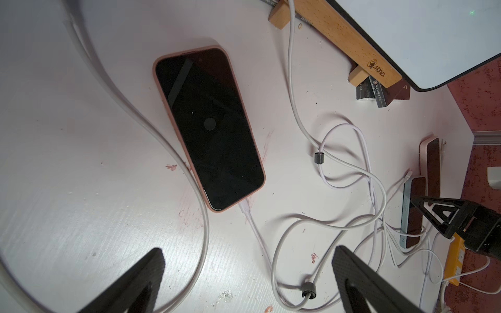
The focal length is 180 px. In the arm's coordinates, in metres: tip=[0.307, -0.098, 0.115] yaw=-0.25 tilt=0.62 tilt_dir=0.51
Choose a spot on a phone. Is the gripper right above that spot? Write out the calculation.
Phone: at (194, 76)
Going straight down, the gripper lands at: (205, 202)
Gap right in the picture ≈ -0.010 m
Gap up in the picture ≈ 0.116 m
Picture right, in the arm's axes = (cos(yaw), sin(yaw)) = (cos(-0.25), sin(-0.25)) = (0.969, -0.247)
Picture up, in the arm's axes = (-sin(yaw), cos(yaw)) = (0.247, 0.969)
Move = gap right * picture right + gap up * picture up = -0.010 * (0.969, -0.247) + 0.116 * (0.247, 0.969) = (0.019, 0.115) m
New position = tip + move = (0.307, -0.098) + (0.019, 0.115) = (0.326, 0.017) m
Length of the move = sqrt(0.019^2 + 0.115^2) = 0.117 m
Lined up (within 0.02 m)? 0.117 >= 0.02, so no
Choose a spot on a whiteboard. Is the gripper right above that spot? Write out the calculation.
Whiteboard: at (437, 38)
Going straight down, the gripper lands at: (205, 202)
Gap right in the picture ≈ 0.262 m
Gap up in the picture ≈ 0.176 m
Picture right, in the arm's axes = (cos(yaw), sin(yaw)) = (cos(-0.25), sin(-0.25)) = (0.969, -0.247)
Picture up, in the arm's axes = (-sin(yaw), cos(yaw)) = (0.247, 0.969)
Move = gap right * picture right + gap up * picture up = 0.262 * (0.969, -0.247) + 0.176 * (0.247, 0.969) = (0.297, 0.106) m
New position = tip + move = (0.307, -0.098) + (0.297, 0.106) = (0.604, 0.008) m
Length of the move = sqrt(0.297^2 + 0.106^2) = 0.315 m
Lined up (within 0.02 m)? 0.315 >= 0.02, so no
